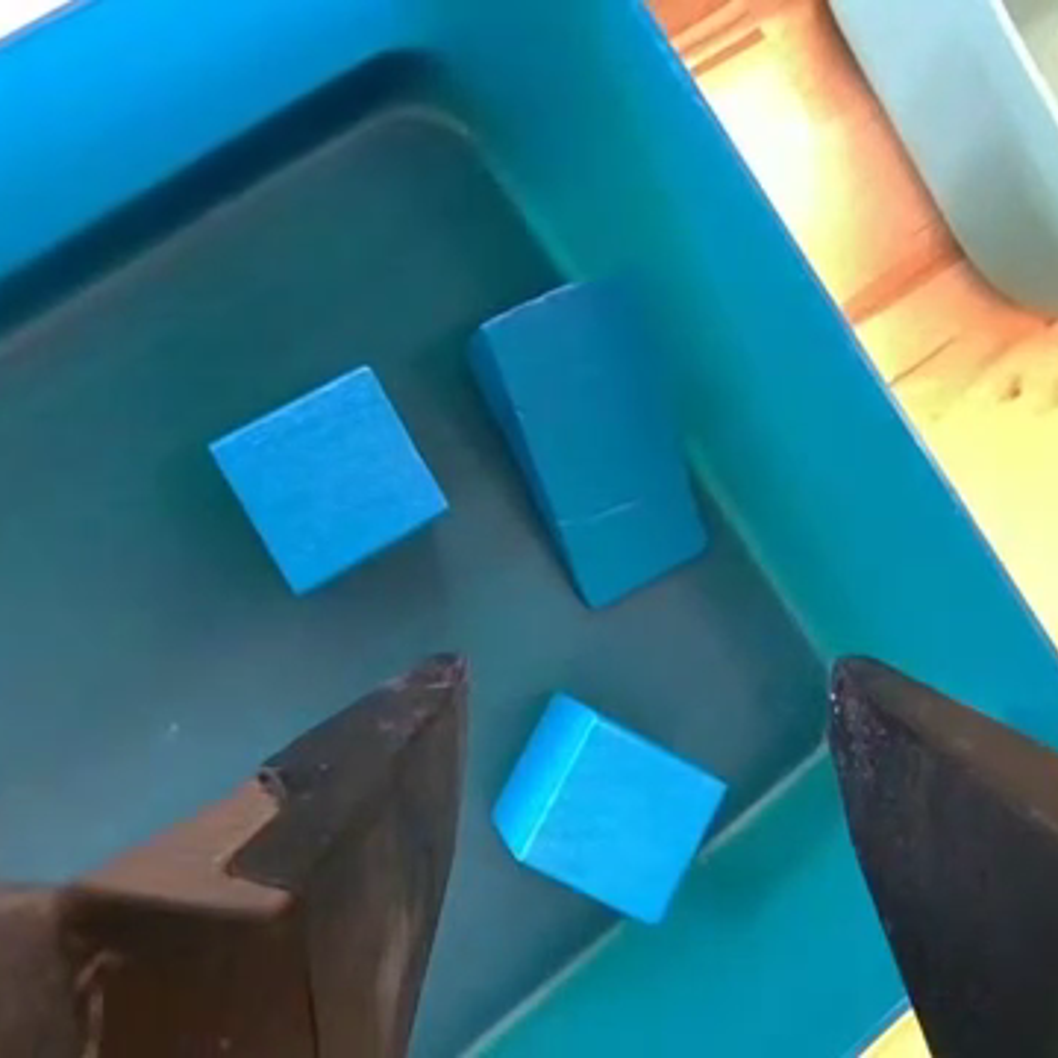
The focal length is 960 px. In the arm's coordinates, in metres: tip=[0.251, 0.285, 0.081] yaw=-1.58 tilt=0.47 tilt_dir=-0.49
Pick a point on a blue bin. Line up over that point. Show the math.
Blue bin: at (19, 592)
Where the gripper would land: (530, 656)
Error right in the image ≈ -0.097 m
Error up in the image ≈ 0.013 m
Image right, in the arm's axes = (cos(yaw), sin(yaw)) = (cos(-1.58), sin(-1.58)) = (-0.009, -1.000)
Image up, in the arm's axes = (-sin(yaw), cos(yaw)) = (1.000, -0.009)
Move = error right × image right + error up × image up = -0.097 × (-0.009, -1.000) + 0.013 × (1.000, -0.009) = (0.014, 0.097) m
Target = tip + move = (0.251, 0.285) + (0.014, 0.097) = (0.265, 0.382) m
Length of the move = √(0.014² + 0.097²) = 0.098 m
Lined up already (within 0.02 m)? 0.098 ≥ 0.02, so no
